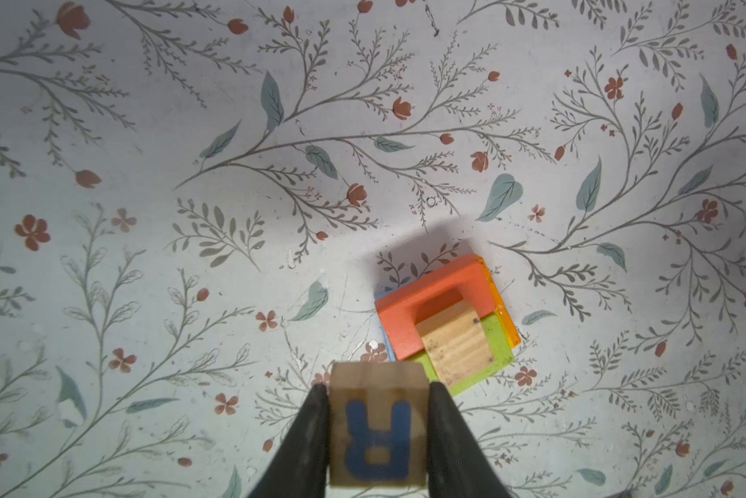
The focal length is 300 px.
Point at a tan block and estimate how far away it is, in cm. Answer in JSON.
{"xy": [451, 331], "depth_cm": 14.4}
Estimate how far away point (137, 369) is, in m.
0.173
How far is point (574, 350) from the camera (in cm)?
20.3
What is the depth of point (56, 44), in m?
0.151
